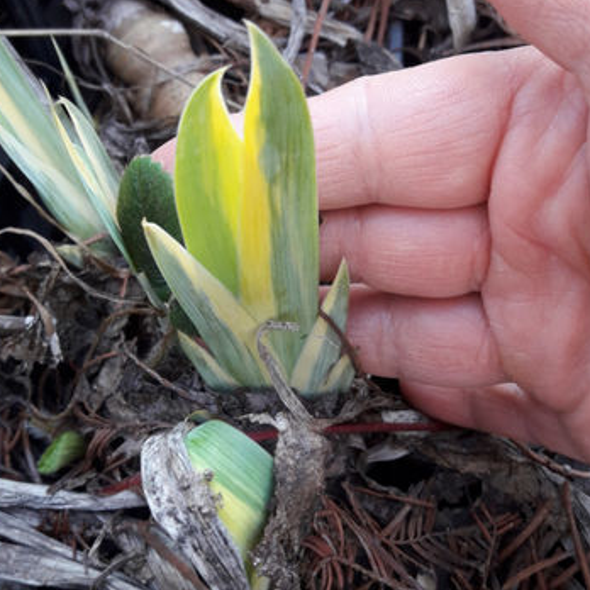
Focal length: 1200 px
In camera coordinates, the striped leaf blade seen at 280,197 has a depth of 19 centimeters.
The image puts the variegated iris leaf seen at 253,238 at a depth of 19 centimeters.
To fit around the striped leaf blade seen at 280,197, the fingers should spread 1 centimeter.
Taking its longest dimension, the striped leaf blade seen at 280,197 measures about 5 centimeters.
